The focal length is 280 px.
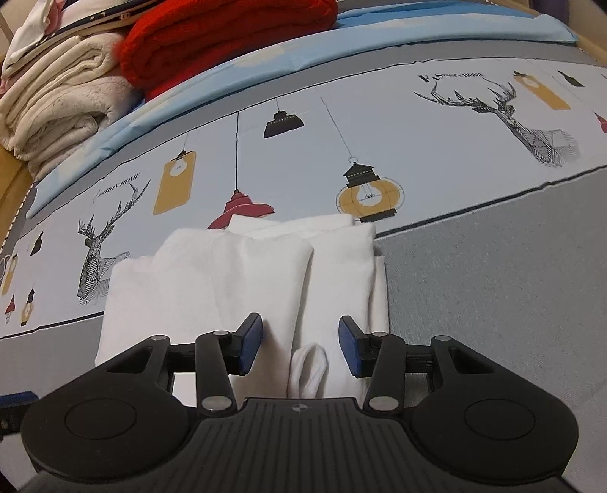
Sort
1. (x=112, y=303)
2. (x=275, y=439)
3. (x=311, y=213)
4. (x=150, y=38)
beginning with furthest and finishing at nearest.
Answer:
(x=150, y=38), (x=311, y=213), (x=112, y=303), (x=275, y=439)

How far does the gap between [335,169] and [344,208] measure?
0.182ft

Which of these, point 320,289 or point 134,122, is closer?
point 320,289

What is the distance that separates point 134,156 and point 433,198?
520 mm

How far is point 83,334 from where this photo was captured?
0.272m

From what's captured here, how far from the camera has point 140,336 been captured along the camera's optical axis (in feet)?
0.589

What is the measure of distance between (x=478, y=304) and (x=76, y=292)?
480 mm

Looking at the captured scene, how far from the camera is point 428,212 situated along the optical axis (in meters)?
0.234

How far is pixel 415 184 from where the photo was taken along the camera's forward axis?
0.253 meters

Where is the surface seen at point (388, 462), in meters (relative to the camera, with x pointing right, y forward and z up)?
(0.016, 0.040, -0.038)

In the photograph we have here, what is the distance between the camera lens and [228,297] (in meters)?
0.172

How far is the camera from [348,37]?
0.475m

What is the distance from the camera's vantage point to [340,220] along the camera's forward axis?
19.5cm

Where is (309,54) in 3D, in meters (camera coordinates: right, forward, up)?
(0.017, 0.469, 0.403)

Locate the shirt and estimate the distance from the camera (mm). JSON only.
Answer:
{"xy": [242, 288], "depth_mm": 173}

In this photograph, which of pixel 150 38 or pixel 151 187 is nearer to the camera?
pixel 151 187

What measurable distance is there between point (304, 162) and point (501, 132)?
249 millimetres

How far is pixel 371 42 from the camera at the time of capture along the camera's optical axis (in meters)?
0.445
